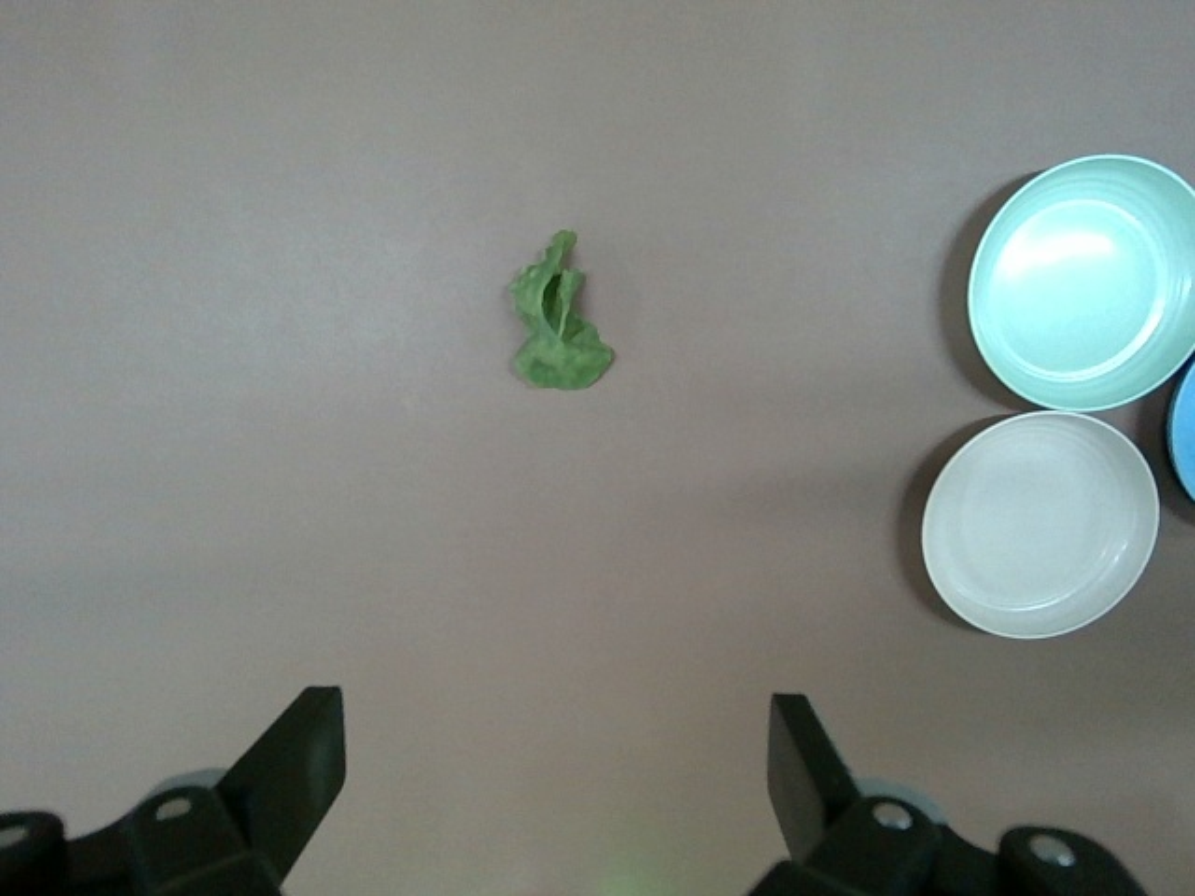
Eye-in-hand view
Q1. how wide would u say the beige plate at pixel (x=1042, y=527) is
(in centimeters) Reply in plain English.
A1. The real width of the beige plate at pixel (x=1042, y=527) is roughly 19.9 centimeters.

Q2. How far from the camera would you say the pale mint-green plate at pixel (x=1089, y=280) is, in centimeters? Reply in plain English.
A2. The z-distance from the camera to the pale mint-green plate at pixel (x=1089, y=280) is 58.3 centimeters.

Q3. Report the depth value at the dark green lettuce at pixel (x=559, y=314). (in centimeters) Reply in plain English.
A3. The dark green lettuce at pixel (x=559, y=314) appears at a camera distance of 56.4 centimeters.

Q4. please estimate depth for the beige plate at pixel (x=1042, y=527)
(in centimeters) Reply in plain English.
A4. From the lens, the beige plate at pixel (x=1042, y=527) is about 62.0 centimeters away.

